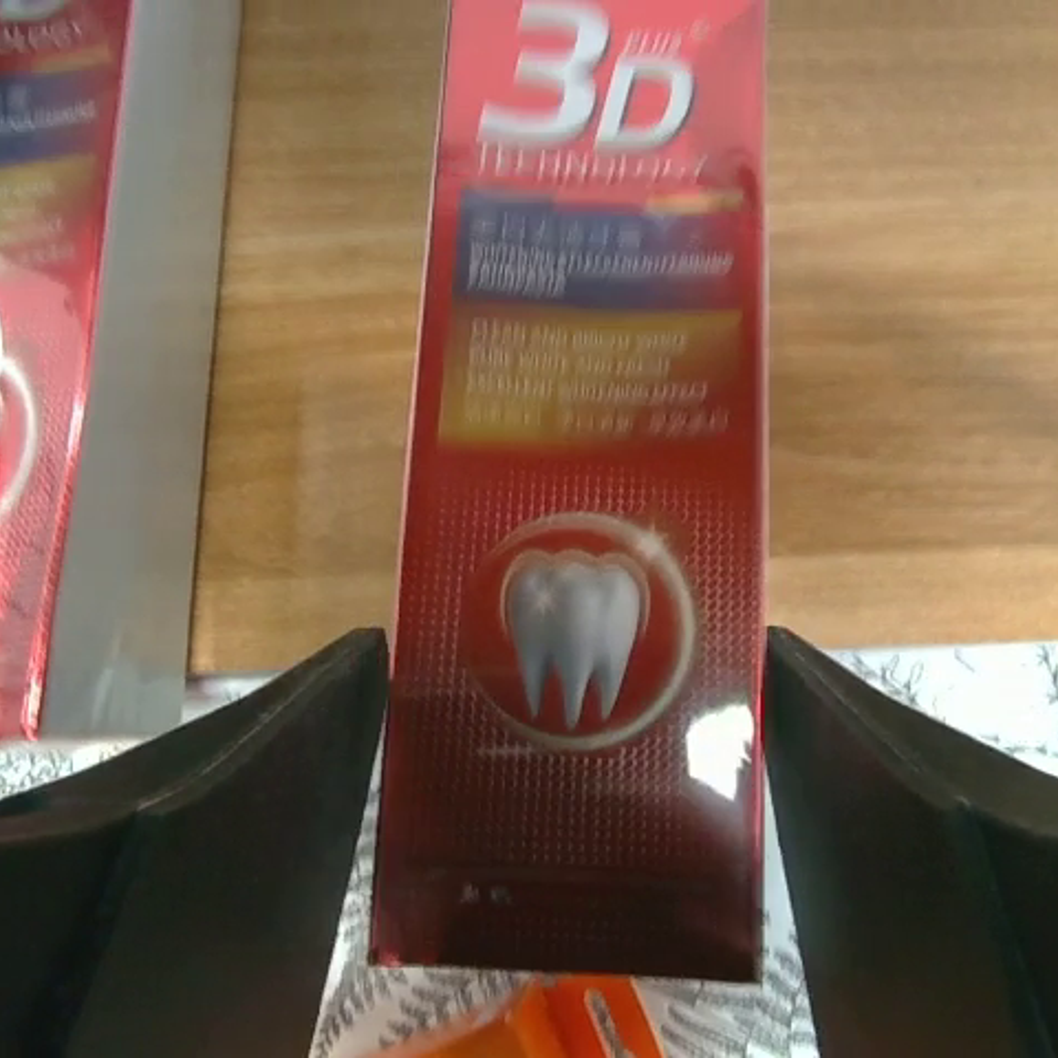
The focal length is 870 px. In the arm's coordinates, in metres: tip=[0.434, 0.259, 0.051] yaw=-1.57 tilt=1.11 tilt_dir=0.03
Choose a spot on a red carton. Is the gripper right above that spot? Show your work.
Red carton: pixel (571, 803)
Going straight down, the gripper lands at: (568, 650)
Gap right in the image ~ 0.002 m
Gap up in the image ~ -0.025 m
Image right, in the arm's axes = (cos(yaw), sin(yaw)) = (cos(-1.57), sin(-1.57)) = (0.001, -1.000)
Image up, in the arm's axes = (-sin(yaw), cos(yaw)) = (1.000, 0.001)
Move = gap right * image right + gap up * image up = 0.002 * (0.001, -1.000) + (-0.025) * (1.000, 0.001) = (-0.025, -0.002) m
New position = tip + move = (0.434, 0.259) + (-0.025, -0.002) = (0.409, 0.257) m
Distance to move = sqrt((-0.025)**2 + (-0.002)**2) = 0.025 m
Lined up (within 0.02 m)? 0.025 >= 0.02, so no
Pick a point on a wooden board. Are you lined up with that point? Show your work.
Wooden board: pixel (1023, 188)
Going straight down, the gripper lands at: (568, 650)
Gap right in the image ~ 0.095 m
Gap up in the image ~ 0.099 m
Image right, in the arm's axes = (cos(yaw), sin(yaw)) = (cos(-1.57), sin(-1.57)) = (0.001, -1.000)
Image up, in the arm's axes = (-sin(yaw), cos(yaw)) = (1.000, 0.001)
Move = gap right * image right + gap up * image up = 0.095 * (0.001, -1.000) + 0.099 * (1.000, 0.001) = (0.099, -0.095) m
New position = tip + move = (0.434, 0.259) + (0.099, -0.095) = (0.533, 0.164) m
Distance to move = sqrt(0.099**2 + (-0.095)**2) = 0.137 m
Lined up (within 0.02 m)? 0.137 >= 0.02, so no
